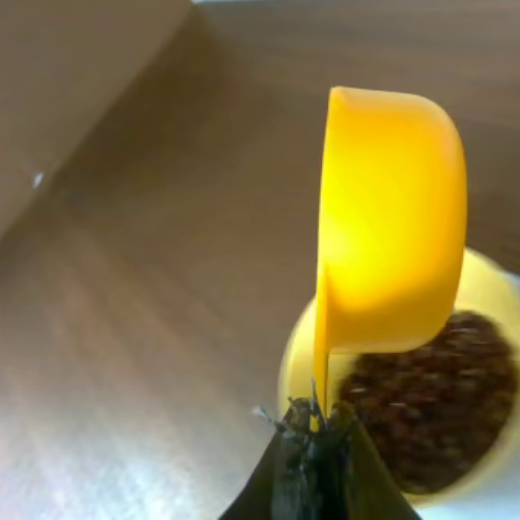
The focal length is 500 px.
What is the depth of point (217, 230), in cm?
49.5
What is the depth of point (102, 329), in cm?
51.5
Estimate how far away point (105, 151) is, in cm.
76.7
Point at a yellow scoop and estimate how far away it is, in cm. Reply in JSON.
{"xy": [391, 195], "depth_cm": 10.8}
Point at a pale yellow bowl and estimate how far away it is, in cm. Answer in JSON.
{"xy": [488, 296], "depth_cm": 22.7}
